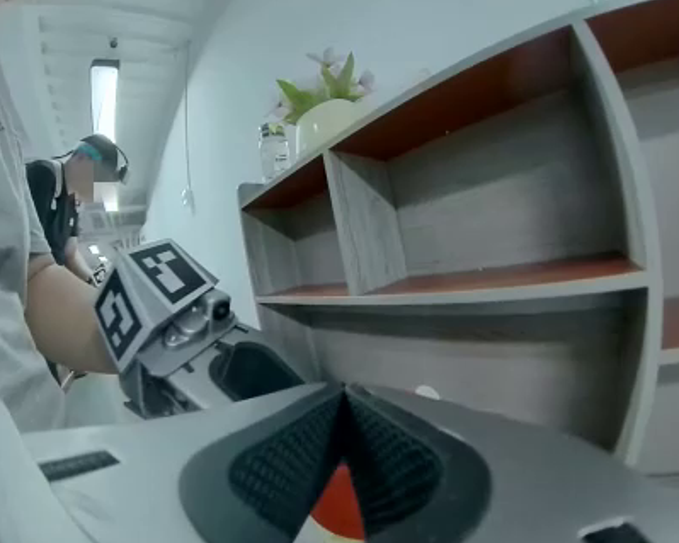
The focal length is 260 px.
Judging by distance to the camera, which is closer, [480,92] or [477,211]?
[480,92]

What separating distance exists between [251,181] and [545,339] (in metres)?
0.844

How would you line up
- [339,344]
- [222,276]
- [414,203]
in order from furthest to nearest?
1. [222,276]
2. [339,344]
3. [414,203]

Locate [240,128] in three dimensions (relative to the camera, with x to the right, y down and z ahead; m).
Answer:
(-0.354, -0.499, 0.802)

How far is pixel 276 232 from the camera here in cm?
60.7

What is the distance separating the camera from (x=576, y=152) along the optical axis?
21.1cm

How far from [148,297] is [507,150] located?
402 millimetres

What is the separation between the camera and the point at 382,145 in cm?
34.1

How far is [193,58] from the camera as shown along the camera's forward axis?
1.230 m

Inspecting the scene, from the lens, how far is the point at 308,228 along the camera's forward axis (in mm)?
590

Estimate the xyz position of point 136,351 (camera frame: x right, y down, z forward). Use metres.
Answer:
(-0.135, 0.055, 0.146)

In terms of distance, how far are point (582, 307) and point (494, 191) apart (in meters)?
0.183

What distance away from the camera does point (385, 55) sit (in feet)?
1.189

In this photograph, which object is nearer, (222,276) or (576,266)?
(576,266)

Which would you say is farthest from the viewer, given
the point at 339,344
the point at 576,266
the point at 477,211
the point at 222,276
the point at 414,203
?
the point at 222,276

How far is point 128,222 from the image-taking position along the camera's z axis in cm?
351.2

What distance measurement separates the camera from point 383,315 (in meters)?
0.474

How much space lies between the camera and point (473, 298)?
8.71 inches

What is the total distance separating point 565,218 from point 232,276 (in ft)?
3.433

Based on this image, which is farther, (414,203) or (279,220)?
(279,220)

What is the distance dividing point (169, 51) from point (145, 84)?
1.421 ft

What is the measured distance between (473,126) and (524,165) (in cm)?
9.0

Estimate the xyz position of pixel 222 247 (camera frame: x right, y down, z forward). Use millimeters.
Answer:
(-508, -98, 1061)
